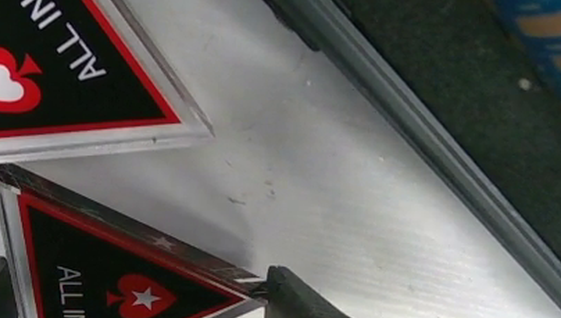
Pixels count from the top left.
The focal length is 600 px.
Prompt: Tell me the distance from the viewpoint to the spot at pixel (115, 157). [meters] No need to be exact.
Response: 0.14 meters.

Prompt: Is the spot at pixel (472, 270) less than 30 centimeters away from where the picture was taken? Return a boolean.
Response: True

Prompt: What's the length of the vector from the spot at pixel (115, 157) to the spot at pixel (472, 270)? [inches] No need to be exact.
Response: 4 inches.

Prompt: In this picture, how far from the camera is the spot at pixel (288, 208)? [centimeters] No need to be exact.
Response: 15 centimeters.

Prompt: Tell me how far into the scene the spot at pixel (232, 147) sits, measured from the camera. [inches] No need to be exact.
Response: 6 inches.

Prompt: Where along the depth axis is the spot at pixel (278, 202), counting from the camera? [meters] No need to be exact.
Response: 0.15 meters.

